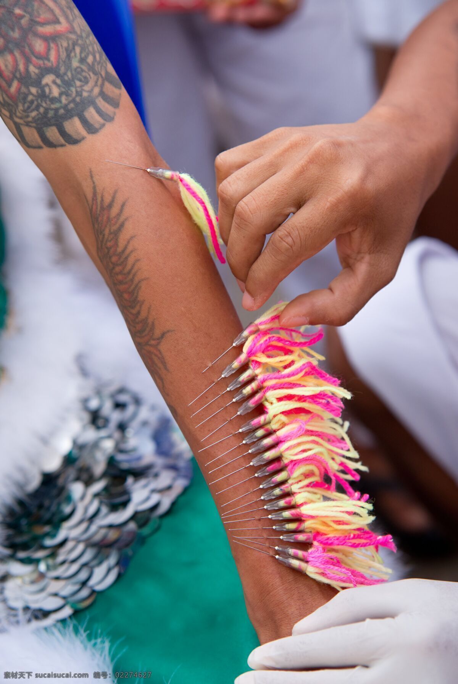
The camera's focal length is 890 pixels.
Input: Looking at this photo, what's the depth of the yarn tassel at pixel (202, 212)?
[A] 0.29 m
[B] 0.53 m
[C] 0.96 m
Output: [B] 0.53 m
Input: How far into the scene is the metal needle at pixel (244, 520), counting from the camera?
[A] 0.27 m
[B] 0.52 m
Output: [B] 0.52 m
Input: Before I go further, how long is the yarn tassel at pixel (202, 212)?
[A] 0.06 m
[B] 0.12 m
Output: [A] 0.06 m
